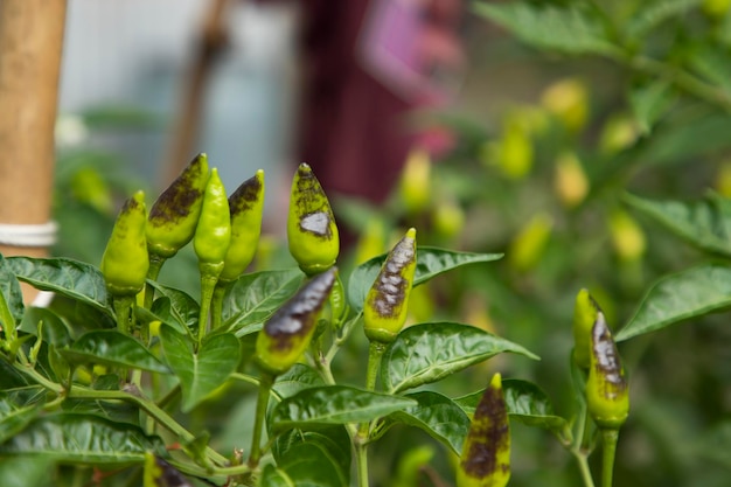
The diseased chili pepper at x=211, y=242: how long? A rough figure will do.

around 51 mm

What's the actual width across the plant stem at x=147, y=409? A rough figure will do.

around 3 mm

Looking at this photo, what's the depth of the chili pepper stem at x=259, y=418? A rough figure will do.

around 414 mm

